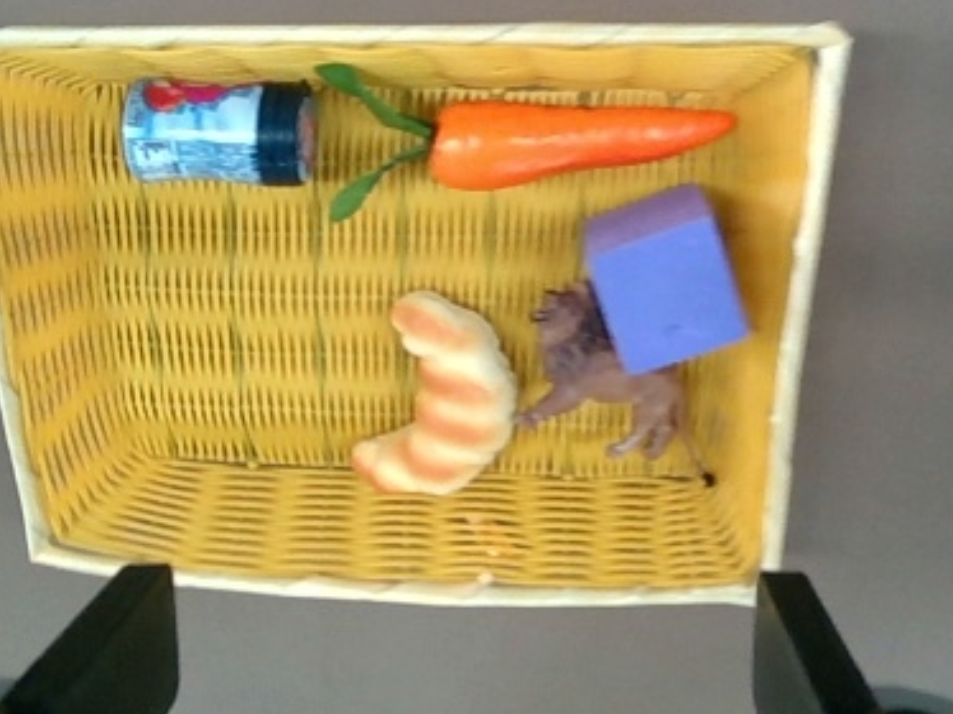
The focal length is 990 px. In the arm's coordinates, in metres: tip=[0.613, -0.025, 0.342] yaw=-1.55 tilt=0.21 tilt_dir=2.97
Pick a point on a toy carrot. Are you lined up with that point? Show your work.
Toy carrot: at (487, 146)
Going straight down, the gripper lands at: (538, 150)
Gap right in the image ≈ -0.023 m
Gap up in the image ≈ 0.002 m
Image right, in the arm's axes = (cos(yaw), sin(yaw)) = (cos(-1.55), sin(-1.55)) = (0.021, -1.000)
Image up, in the arm's axes = (-sin(yaw), cos(yaw)) = (1.000, 0.021)
Move = gap right × image right + gap up × image up = -0.023 × (0.021, -1.000) + 0.002 × (1.000, 0.021) = (0.002, 0.023) m
Target = tip + move = (0.613, -0.025) + (0.002, 0.023) = (0.615, -0.002) m
Distance to move = √(0.002² + 0.023²) = 0.023 m
Lined up (within 0.02 m)? 0.023 ≥ 0.02, so no
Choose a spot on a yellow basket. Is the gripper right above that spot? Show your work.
Yellow basket: at (192, 342)
Going straight down, the gripper lands at: (538, 150)
Gap right in the image ≈ -0.188 m
Gap up in the image ≈ -0.115 m
Image right, in the arm's axes = (cos(yaw), sin(yaw)) = (cos(-1.55), sin(-1.55)) = (0.021, -1.000)
Image up, in the arm's axes = (-sin(yaw), cos(yaw)) = (1.000, 0.021)
Move = gap right × image right + gap up × image up = -0.188 × (0.021, -1.000) + (-0.115) × (1.000, 0.021) = (-0.119, 0.186) m
Target = tip + move = (0.613, -0.025) + (-0.119, 0.186) = (0.494, 0.161) m
Distance to move = √((-0.119)² + 0.186²) = 0.221 m
Lined up (within 0.02 m)? 0.221 ≥ 0.02, so no
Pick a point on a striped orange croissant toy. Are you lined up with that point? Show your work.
Striped orange croissant toy: at (459, 432)
Going straight down, the gripper lands at: (538, 150)
Gap right in the image ≈ -0.040 m
Gap up in the image ≈ -0.145 m
Image right, in the arm's axes = (cos(yaw), sin(yaw)) = (cos(-1.55), sin(-1.55)) = (0.021, -1.000)
Image up, in the arm's axes = (-sin(yaw), cos(yaw)) = (1.000, 0.021)
Move = gap right × image right + gap up × image up = -0.040 × (0.021, -1.000) + (-0.145) × (1.000, 0.021) = (-0.146, 0.037) m
Target = tip + move = (0.613, -0.025) + (-0.146, 0.037) = (0.467, 0.012) m
Distance to move = √((-0.146)² + 0.037²) = 0.151 m
Lined up (within 0.02 m)? 0.151 ≥ 0.02, so no
